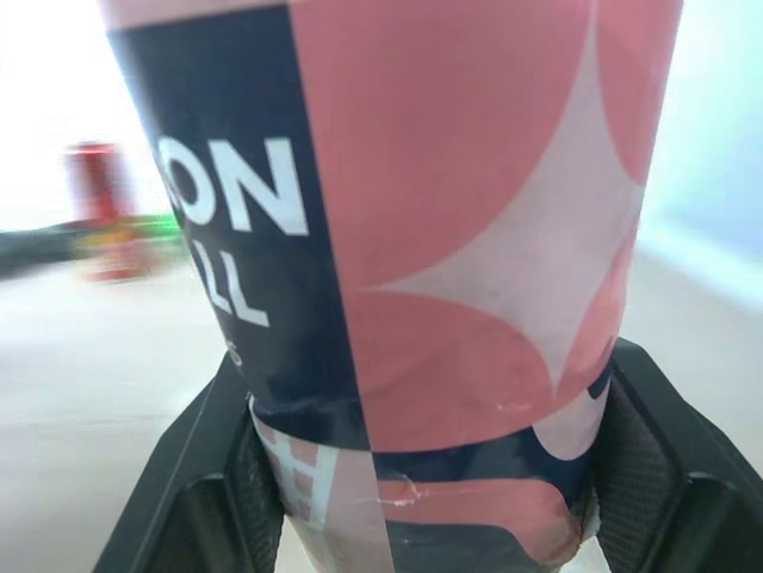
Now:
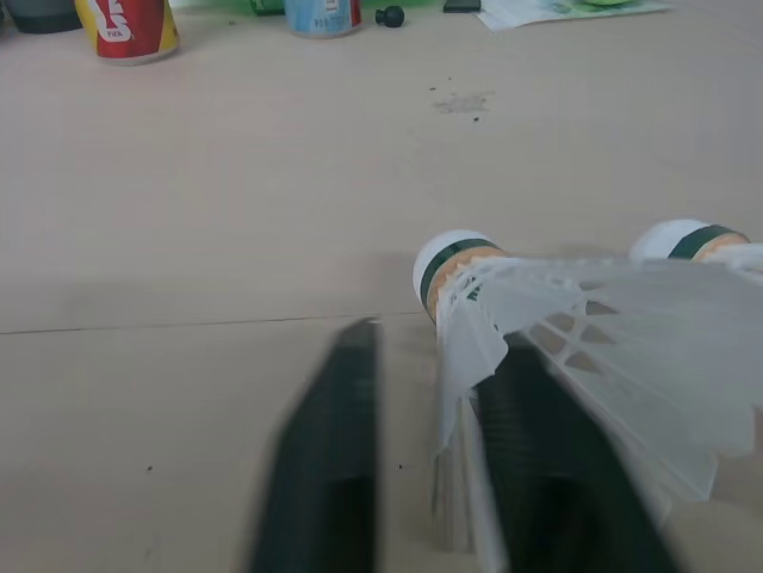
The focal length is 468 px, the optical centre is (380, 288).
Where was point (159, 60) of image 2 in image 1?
[123, 274]
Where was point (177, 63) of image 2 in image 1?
[134, 276]
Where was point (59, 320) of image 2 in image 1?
[58, 424]
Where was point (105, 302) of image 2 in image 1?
[82, 414]
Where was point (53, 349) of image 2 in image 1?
[55, 436]
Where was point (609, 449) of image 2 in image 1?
on the gripper
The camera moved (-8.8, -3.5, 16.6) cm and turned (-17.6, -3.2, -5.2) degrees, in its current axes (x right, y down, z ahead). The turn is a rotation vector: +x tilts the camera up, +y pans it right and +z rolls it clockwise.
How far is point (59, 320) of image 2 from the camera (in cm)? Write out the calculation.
Match in image 1: (58, 424)
Lens distortion: small
Corrected for the turn = (58, 424) rotated by (17.6, 3.2, 5.2) degrees = (100, 248)
Parallax in y = 248 - 320 = -72 px
Pixels from centre = 248 - 288 = -40 px
Depth = (focal length × move down - pixels from centre × move ahead) / parallax = (468 × (-3.5) - (-40) × 16.6) / (-72) = (-1638 - (-664)) / (-72) = -974 / (-72) = 13.5 cm
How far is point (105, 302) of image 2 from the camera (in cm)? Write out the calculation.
Match in image 1: (82, 414)
Lens distortion: small
Corrected for the turn = (82, 414) rotated by (17.6, 3.2, 5.2) degrees = (121, 241)
Parallax in y = 241 - 302 = -61 px
Pixels from centre = 241 - 288 = -47 px
Depth = (focal length × move down - pixels from centre × move ahead) / parallax = (468 × (-3.5) - (-47) × 16.6) / (-61) = (-1638 - (-780.2)) / (-61) = -857.8 / (-61) = 14.1 cm
